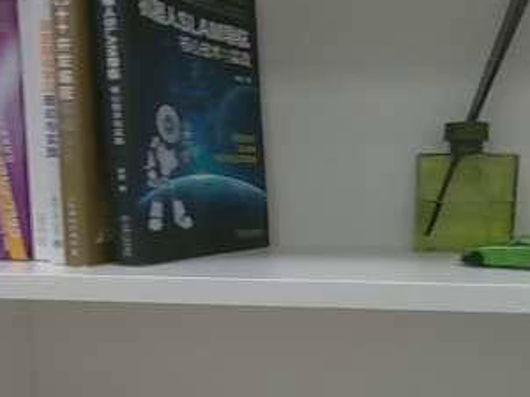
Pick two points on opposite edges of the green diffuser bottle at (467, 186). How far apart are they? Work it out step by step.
True size: about 8.6 cm
Edge pixels: (418, 184), (517, 189)
Apparent size = sqrt((517 - 418)^2 + (189 - 184)^2) = 99 px
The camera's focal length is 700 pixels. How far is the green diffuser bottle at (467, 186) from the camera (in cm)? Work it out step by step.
Depth = focal length * true size / apparent size = 700 * 8.6 / 99 = 60.8 cm
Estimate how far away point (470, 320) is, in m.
0.673
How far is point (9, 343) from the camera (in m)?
0.693
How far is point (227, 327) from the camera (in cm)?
70.5
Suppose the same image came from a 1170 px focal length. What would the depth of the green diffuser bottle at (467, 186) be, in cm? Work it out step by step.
Depth = focal length * true size / apparent size = 1170 * 8.6 / 99 = 101.6 cm
